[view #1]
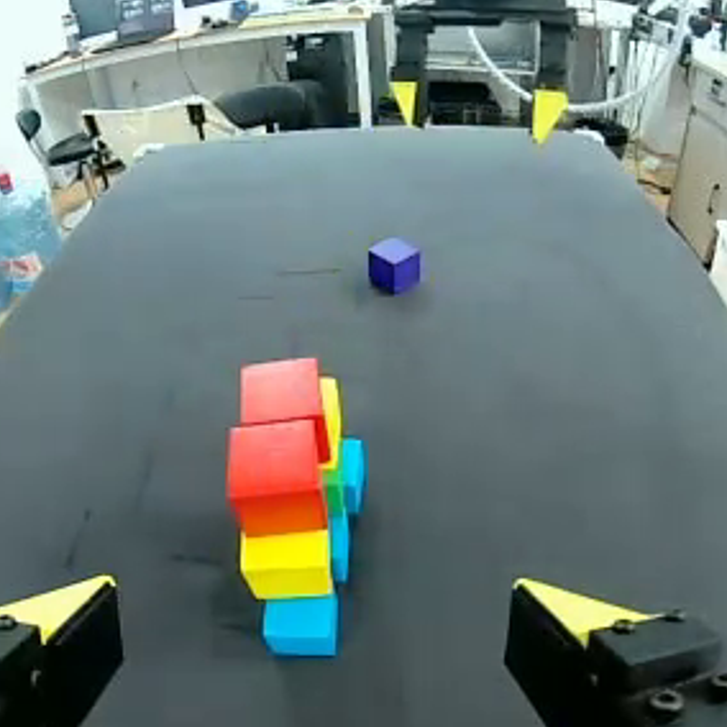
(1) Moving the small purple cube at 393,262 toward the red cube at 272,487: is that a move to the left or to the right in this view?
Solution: left
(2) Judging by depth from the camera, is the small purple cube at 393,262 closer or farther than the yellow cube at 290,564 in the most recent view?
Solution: farther
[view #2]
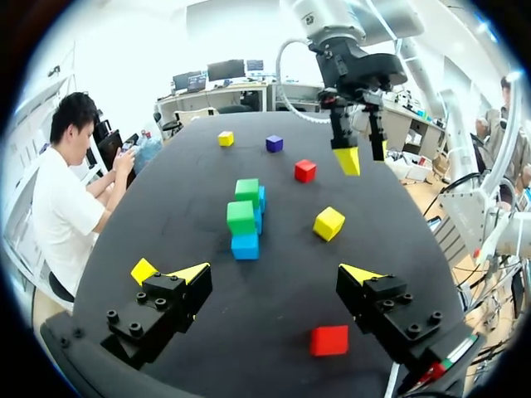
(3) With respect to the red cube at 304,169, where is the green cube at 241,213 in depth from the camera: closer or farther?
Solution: closer
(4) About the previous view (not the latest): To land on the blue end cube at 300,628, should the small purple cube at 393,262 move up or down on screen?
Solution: down
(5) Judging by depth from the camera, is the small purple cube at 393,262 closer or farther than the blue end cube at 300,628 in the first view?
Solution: farther
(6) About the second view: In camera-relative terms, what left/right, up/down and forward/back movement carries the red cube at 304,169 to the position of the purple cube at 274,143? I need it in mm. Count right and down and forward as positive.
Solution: (-57, -83, 88)
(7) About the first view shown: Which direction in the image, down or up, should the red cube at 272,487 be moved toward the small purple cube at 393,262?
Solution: up
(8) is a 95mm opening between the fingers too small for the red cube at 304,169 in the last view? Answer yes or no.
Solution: no
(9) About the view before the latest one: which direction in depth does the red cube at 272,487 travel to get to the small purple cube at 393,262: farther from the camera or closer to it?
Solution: farther
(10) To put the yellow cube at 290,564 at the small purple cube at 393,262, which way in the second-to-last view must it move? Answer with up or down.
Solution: up
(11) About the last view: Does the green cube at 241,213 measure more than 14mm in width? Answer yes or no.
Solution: yes
